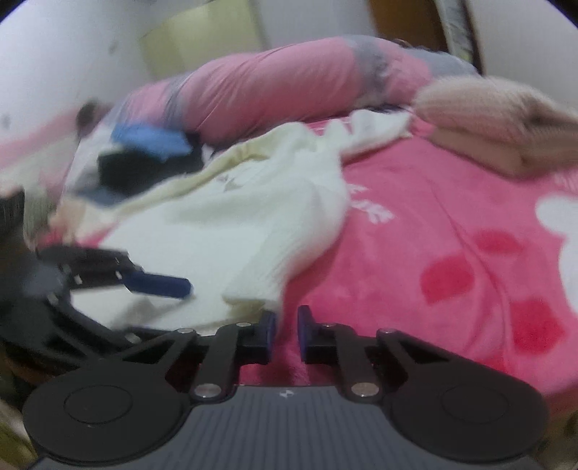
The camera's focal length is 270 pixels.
Operator: the camera and the spot at pixel [368, 362] more than 2 inches apart?
Robot: Yes
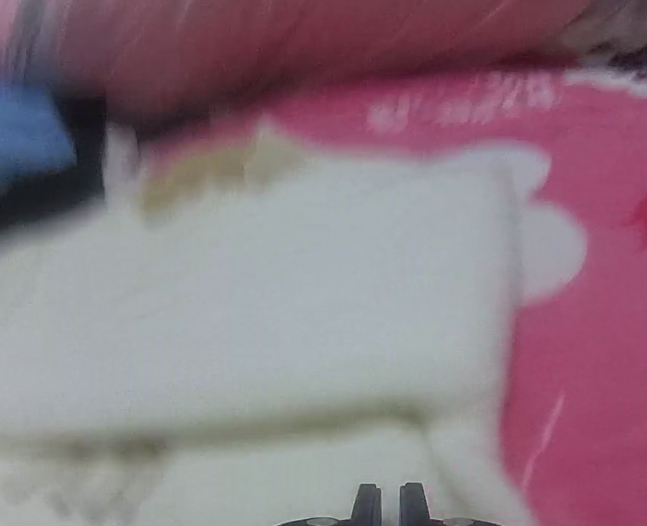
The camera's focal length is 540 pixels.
Operator: the camera and the spot at pixel [301, 421] more than 10 inches apart?
Robot: No
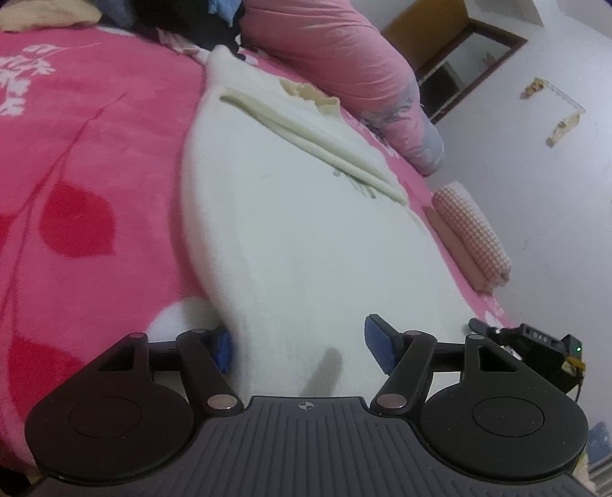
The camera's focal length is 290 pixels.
Operator: the camera and the spot at pixel [319, 109] more than 11 inches apart?
Robot: Yes
